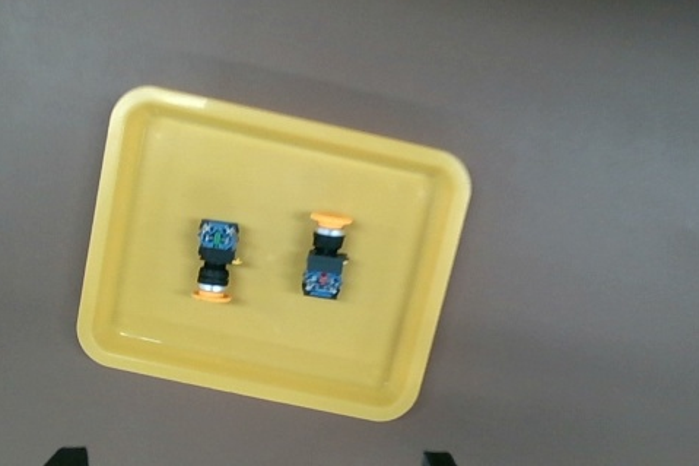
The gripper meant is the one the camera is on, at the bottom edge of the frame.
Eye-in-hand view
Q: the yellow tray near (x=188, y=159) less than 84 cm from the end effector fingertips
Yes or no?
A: Yes
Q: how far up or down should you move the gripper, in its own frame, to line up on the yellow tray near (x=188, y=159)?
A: Up 10.9 cm
